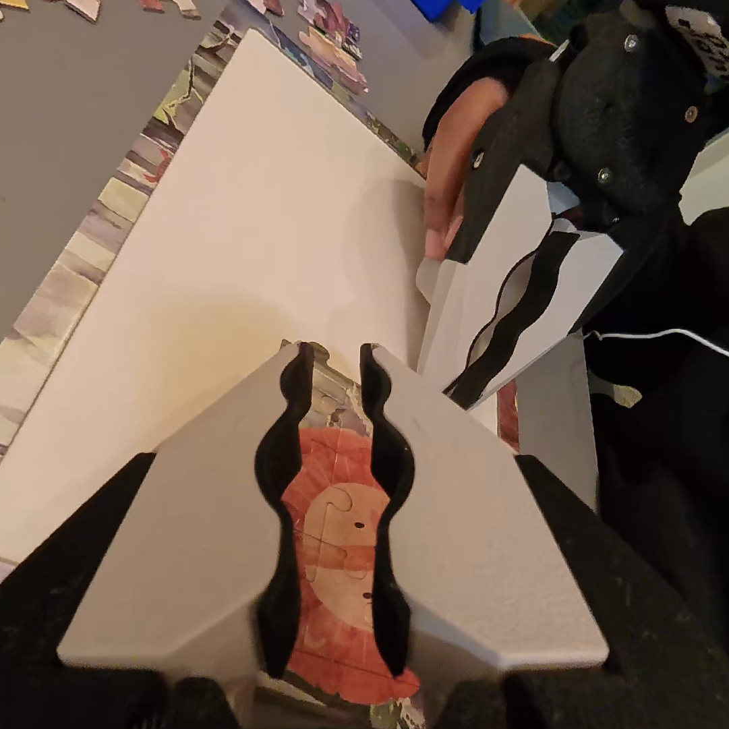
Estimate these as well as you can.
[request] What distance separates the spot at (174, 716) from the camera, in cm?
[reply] 5.5 cm.
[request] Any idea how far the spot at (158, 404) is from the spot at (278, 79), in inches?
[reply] 7.6 in.
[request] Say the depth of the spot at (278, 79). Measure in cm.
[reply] 27.8 cm.
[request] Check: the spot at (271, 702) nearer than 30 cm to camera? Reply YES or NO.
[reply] YES.
